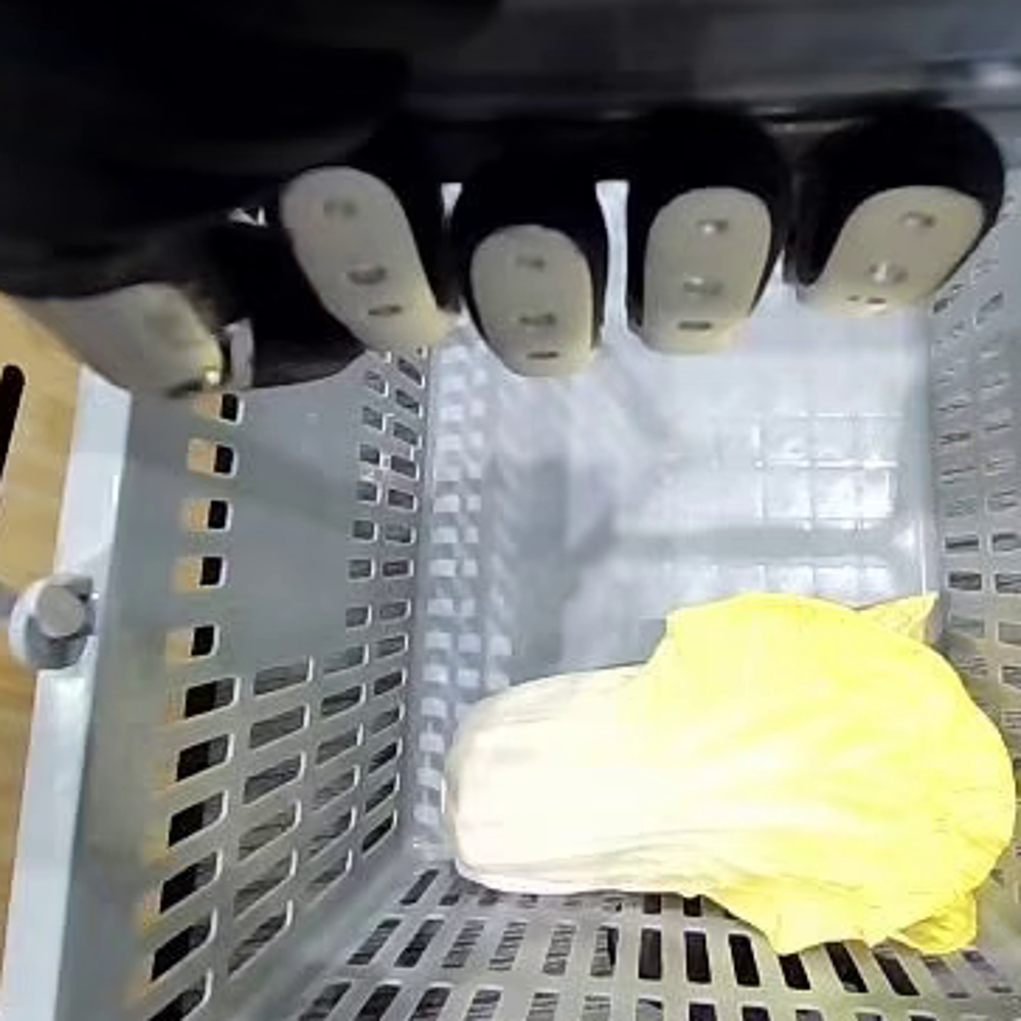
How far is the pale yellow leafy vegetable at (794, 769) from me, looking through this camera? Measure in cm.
27.3 centimeters
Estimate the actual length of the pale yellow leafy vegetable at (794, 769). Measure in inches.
7.3 inches
